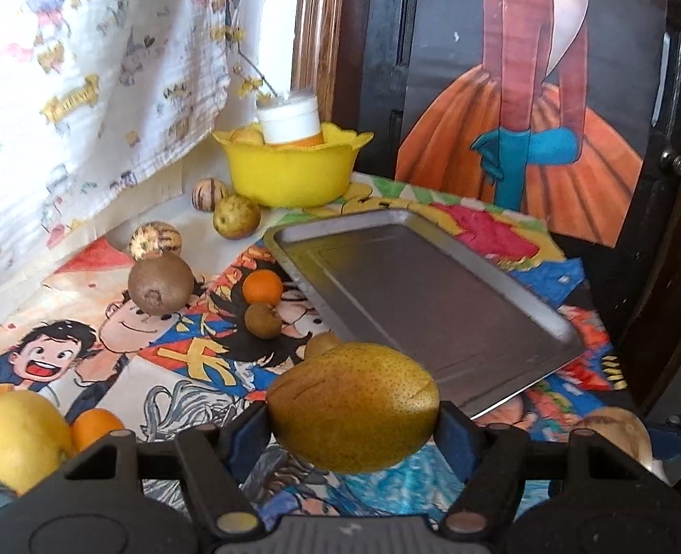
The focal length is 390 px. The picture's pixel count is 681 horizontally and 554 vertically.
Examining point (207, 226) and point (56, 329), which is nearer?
point (56, 329)

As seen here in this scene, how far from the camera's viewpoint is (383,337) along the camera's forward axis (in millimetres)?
299

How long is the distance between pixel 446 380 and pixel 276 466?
0.14 meters

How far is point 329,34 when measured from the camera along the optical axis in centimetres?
56.3

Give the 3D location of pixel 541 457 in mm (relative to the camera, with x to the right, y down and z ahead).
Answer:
(52, 46, 84)

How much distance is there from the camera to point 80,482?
0.06 m

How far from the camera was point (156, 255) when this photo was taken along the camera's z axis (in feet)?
0.95

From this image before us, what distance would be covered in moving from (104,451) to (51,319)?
279mm

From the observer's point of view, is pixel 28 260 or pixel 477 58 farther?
pixel 477 58

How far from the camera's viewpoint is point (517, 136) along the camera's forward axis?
2.528 ft

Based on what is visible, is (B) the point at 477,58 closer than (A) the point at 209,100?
No

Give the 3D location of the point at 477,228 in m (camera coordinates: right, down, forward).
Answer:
(0.194, -0.071, 0.530)

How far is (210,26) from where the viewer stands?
0.41 meters

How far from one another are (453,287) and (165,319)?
0.874 ft

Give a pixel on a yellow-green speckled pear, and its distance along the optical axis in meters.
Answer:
[351,413], 0.119 meters

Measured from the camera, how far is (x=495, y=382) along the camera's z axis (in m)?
0.26

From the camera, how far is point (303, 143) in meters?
0.49

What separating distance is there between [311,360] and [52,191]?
268 mm
